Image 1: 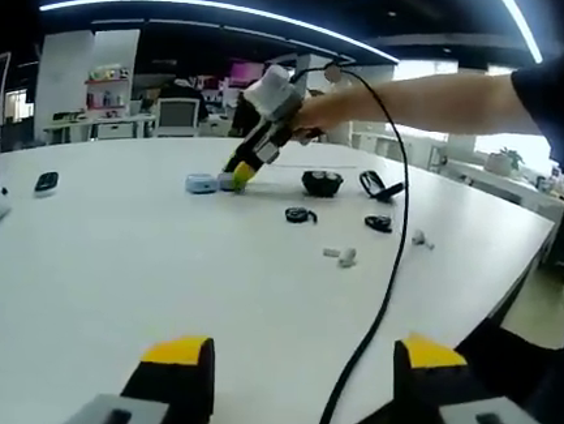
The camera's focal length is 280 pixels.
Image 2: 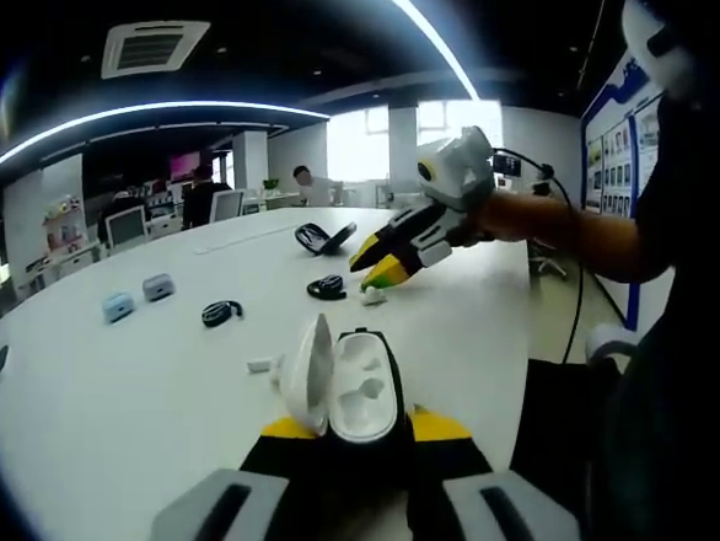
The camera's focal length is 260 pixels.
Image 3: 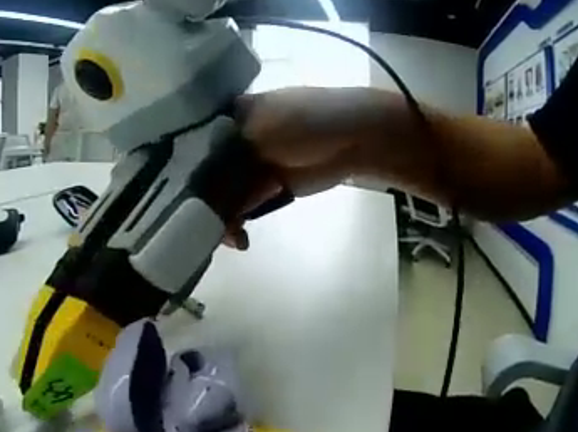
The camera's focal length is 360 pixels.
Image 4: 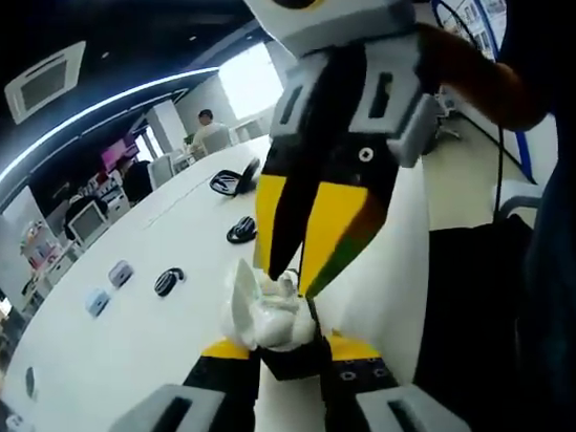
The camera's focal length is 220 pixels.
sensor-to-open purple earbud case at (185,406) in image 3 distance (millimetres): 79
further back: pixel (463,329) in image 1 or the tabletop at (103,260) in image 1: tabletop at (103,260) in image 1
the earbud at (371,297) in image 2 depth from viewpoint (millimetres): 246
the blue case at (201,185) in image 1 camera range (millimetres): 420
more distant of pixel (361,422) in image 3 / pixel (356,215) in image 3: pixel (356,215) in image 3
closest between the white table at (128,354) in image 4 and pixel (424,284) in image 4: pixel (424,284) in image 4
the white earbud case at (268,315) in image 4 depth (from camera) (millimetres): 75
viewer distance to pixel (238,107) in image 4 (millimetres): 5037
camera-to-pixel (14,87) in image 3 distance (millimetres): 4439
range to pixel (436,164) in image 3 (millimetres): 205
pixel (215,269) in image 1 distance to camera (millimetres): 235
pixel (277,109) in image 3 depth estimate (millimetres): 154
